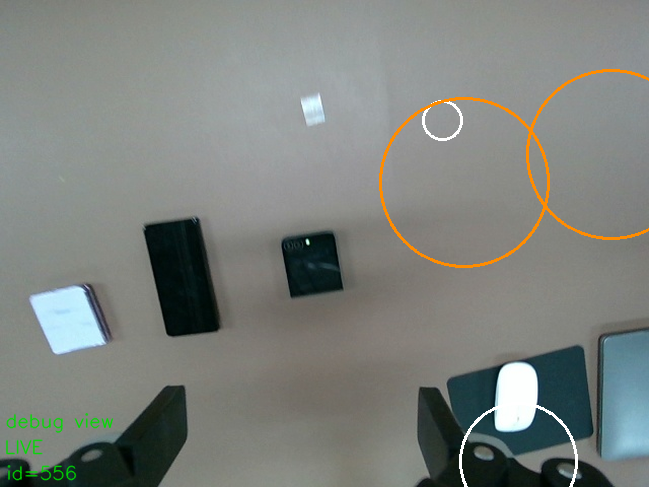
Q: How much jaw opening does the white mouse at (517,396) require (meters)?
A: 0.062
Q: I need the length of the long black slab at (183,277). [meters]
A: 0.158
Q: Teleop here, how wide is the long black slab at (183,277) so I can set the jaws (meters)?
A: 0.074
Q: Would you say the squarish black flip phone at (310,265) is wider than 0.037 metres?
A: yep
